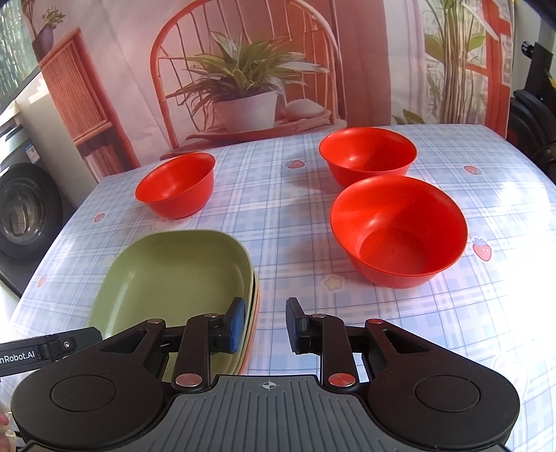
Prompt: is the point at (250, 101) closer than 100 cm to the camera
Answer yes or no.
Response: Yes.

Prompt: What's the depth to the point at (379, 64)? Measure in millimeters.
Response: Roughly 426 mm from the viewpoint.

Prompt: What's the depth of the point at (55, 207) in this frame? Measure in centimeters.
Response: The camera is 101.5 cm from the point at (55, 207).

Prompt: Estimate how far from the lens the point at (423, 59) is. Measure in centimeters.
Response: Roughly 39.0 cm.

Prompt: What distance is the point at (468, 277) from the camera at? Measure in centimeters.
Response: The depth is 18.4 cm.

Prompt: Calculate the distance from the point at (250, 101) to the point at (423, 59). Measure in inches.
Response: It comes to 16.3 in.

